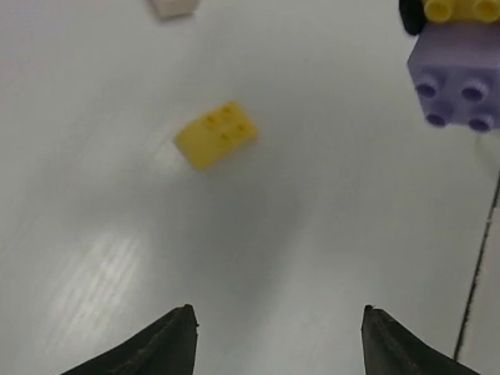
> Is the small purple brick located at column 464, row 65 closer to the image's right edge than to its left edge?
yes
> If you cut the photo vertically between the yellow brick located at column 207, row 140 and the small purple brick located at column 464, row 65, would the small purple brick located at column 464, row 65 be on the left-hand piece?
no
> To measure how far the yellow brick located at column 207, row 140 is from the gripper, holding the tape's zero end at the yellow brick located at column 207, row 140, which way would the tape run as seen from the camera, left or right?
right
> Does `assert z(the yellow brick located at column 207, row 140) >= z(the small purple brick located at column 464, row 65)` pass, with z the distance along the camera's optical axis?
yes
